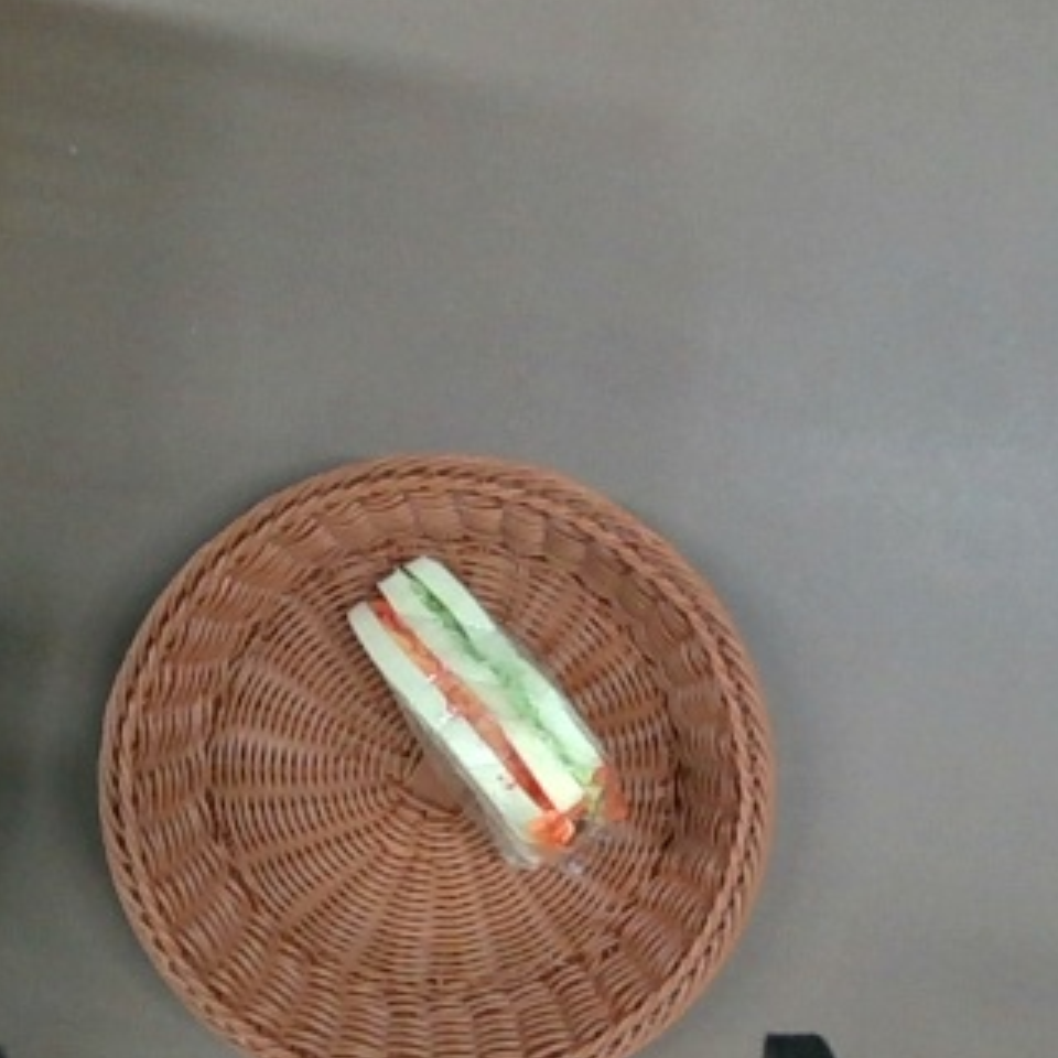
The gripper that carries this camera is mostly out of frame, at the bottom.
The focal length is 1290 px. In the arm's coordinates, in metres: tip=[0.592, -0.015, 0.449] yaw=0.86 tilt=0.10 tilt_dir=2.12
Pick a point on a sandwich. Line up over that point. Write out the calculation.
Sandwich: pixel (481, 719)
Going straight down, the gripper lands at: (502, 697)
Error right in the picture ≈ -0.008 m
Error up in the picture ≈ -0.009 m
Picture right, in the arm's axes = (cos(yaw), sin(yaw)) = (cos(0.86), sin(0.86)) = (0.652, 0.758)
Picture up, in the arm's axes = (-sin(yaw), cos(yaw)) = (-0.758, 0.652)
Move = error right · picture right + error up · picture up = -0.008 · (0.652, 0.758) + (-0.009) · (-0.758, 0.652) = (0.002, -0.012) m
Target = tip + move = (0.592, -0.015) + (0.002, -0.012) = (0.594, -0.027) m
Distance to move = √(0.002² + (-0.012)²) = 0.012 m
Lined up before moving (within 0.02 m)? 0.012 < 0.02, so yes
